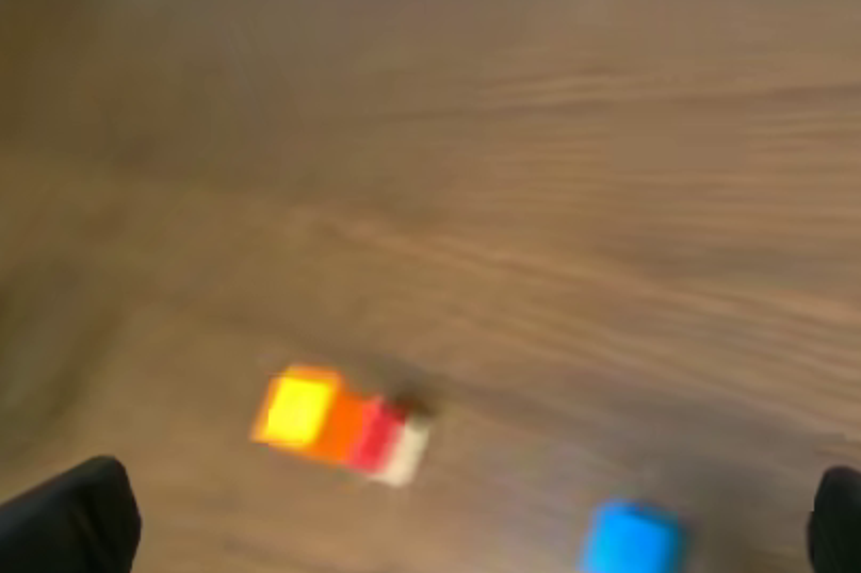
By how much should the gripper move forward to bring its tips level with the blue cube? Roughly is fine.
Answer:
0.10m
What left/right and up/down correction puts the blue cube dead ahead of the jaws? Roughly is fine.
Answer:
0.06m right; 0.12m down
